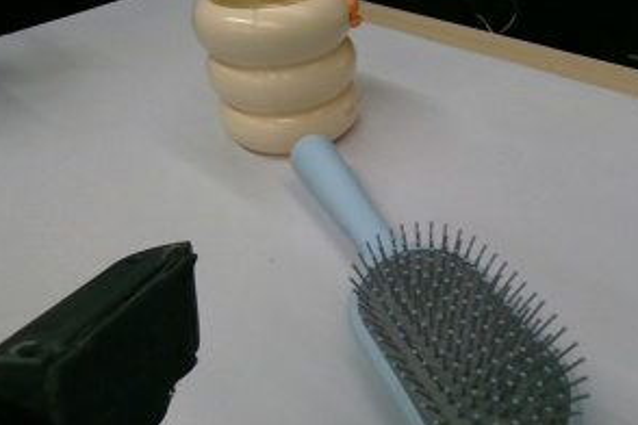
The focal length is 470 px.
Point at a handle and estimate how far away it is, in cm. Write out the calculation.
Position in the image: (317, 161)
Edges: (324, 207), (357, 185)
Apparent size = sqrt((357 - 324)**2 + (207 - 185)**2) = 40 px
True size ~ 2.3 cm
Depth = focal length * true size / apparent size = 470 * 2.3 / 40 = 27.0 cm
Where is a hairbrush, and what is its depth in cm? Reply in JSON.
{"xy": [458, 337], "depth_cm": 19.3}
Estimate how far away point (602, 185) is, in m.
0.294
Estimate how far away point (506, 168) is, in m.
0.312
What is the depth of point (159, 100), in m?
0.406
